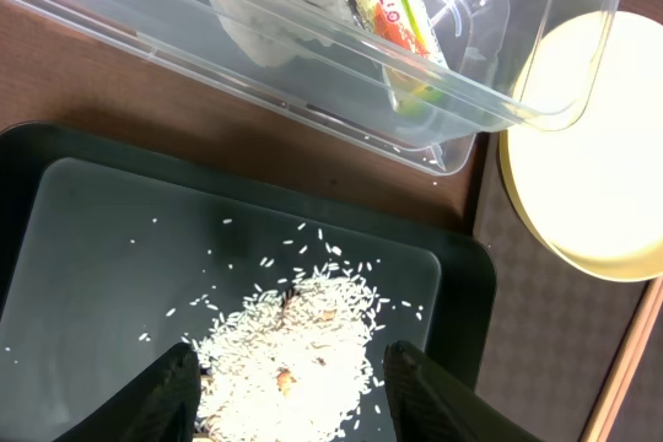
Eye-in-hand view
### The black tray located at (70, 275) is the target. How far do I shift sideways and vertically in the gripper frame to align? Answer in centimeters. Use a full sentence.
The alignment correction needed for the black tray located at (70, 275) in the gripper frame is 11.9 cm left and 5.0 cm down.

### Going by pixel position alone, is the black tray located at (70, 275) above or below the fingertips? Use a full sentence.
In the picture, the black tray located at (70, 275) is above the fingertips.

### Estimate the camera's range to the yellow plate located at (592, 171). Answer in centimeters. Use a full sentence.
The distance from the camera to the yellow plate is 28.7 cm.

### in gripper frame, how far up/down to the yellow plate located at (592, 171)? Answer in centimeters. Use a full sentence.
In the tool frame, the vertical correction needed to align with the yellow plate located at (592, 171) is 2.1 cm down.

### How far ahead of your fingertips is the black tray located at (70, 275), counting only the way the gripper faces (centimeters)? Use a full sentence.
The approach-axis offset between the TCP and the black tray is 11.2 cm.

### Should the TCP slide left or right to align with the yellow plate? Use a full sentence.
In the photo, the yellow plate is found to the right of the gripper.

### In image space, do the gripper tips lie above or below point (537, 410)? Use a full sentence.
The gripper tips appear above point (537, 410) in the 2D image.

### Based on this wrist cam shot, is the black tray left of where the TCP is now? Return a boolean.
true

